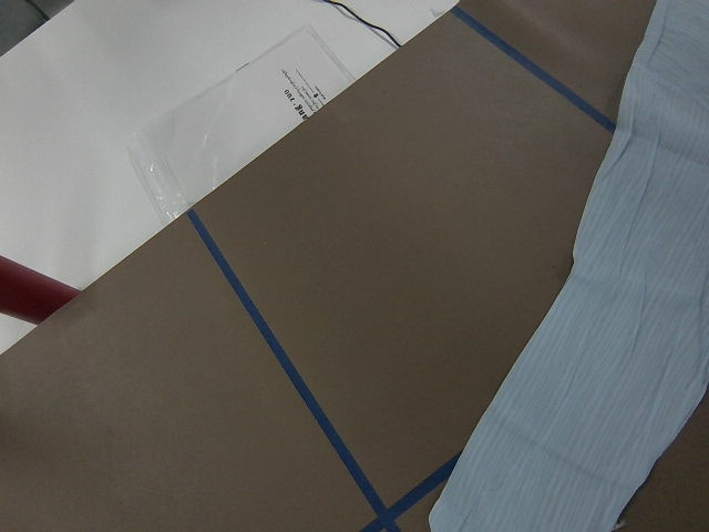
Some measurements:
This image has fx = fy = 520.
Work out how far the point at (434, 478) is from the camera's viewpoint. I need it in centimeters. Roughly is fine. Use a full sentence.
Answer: The distance from the camera to the point at (434, 478) is 44 centimetres.
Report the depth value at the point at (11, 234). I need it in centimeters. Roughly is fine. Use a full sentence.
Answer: The point at (11, 234) has a depth from the camera of 82 centimetres.
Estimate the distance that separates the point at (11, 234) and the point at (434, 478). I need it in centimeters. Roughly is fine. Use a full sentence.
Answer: The direct distance between the point at (11, 234) and the point at (434, 478) works out to 76 centimetres.
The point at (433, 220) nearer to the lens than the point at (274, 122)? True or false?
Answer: true
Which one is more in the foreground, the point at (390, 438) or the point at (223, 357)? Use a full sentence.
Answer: Of the point at (390, 438) and the point at (223, 357), the one in front from the camera's view is the point at (390, 438).
